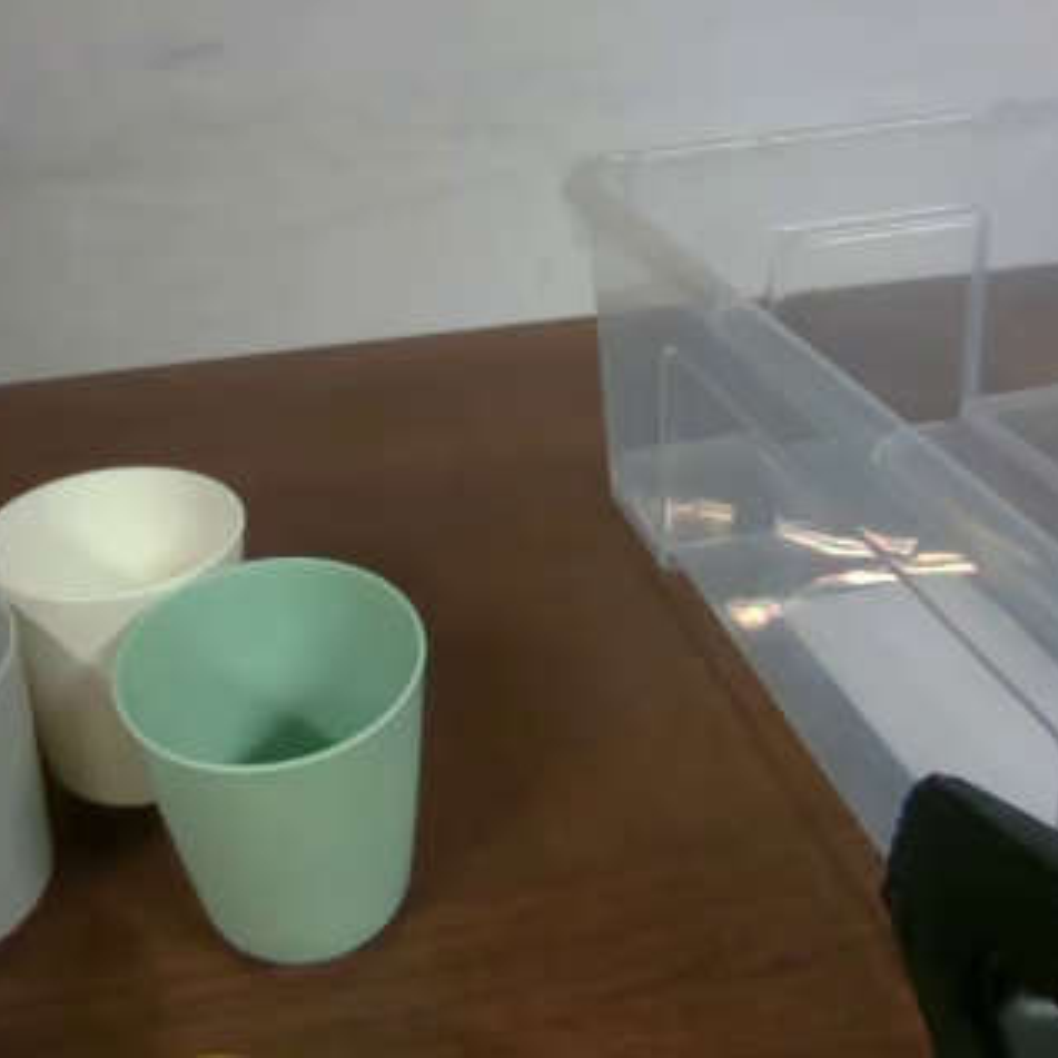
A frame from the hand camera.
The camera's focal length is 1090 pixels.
1. I want a half-size crop that includes the green cup. Which half do I discard, left or right?
Right
2. If the robot shifts sideways to the camera's right, does it go toward or away from the green cup?
Away from
